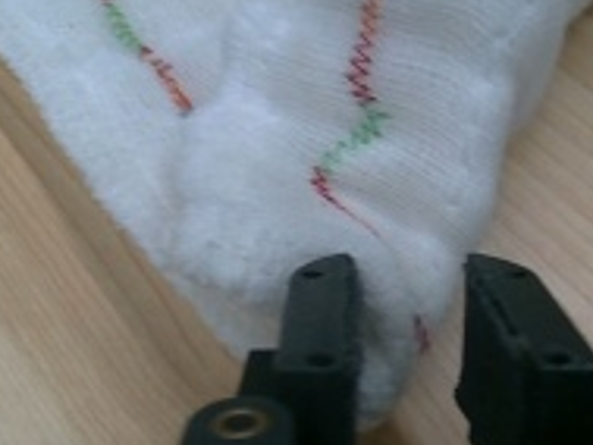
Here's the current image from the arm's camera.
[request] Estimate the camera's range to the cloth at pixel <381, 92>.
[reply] 11.5 cm
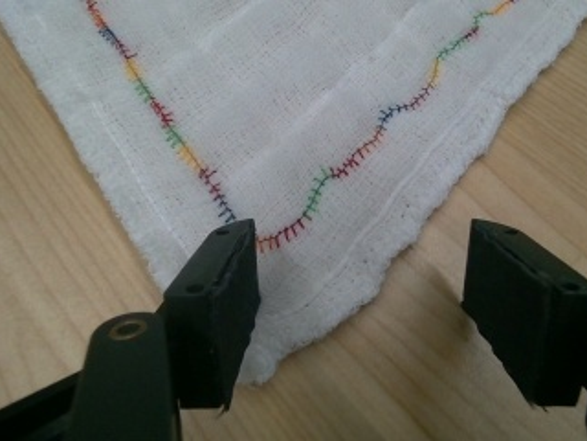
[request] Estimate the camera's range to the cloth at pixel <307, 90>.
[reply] 14.0 cm
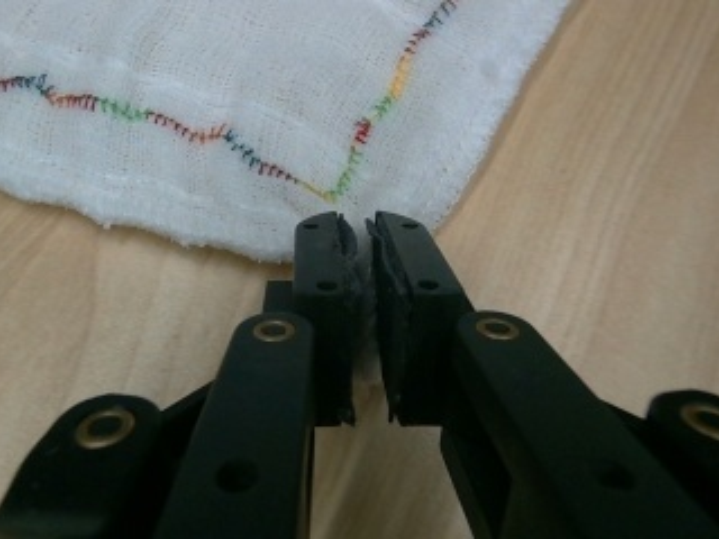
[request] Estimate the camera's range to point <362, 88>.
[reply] 12.7 cm
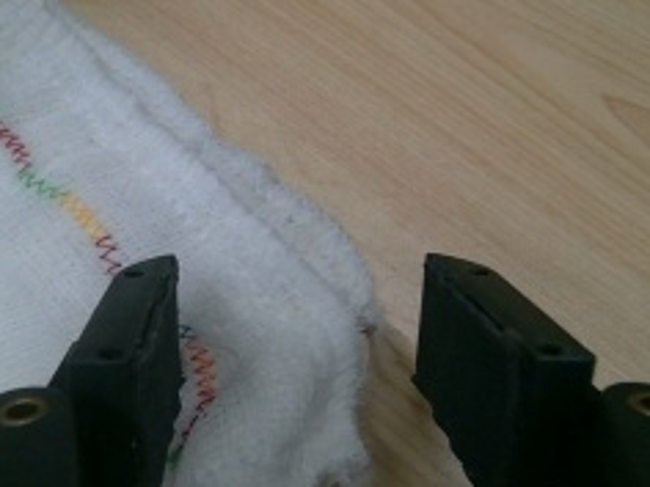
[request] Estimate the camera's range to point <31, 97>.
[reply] 11.2 cm
